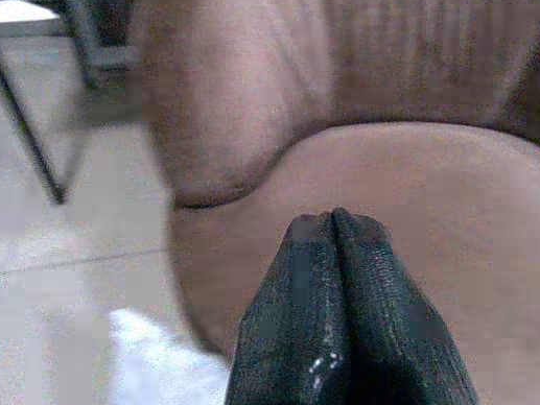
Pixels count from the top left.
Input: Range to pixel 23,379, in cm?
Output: 83.1 centimetres
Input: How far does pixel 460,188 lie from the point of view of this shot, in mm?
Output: 602 millimetres
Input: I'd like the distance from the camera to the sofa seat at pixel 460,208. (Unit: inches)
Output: 22.5 inches
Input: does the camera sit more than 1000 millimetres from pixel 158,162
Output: no
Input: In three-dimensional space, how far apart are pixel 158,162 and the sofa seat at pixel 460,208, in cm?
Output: 40.3 centimetres
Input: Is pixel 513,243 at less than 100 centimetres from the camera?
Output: yes
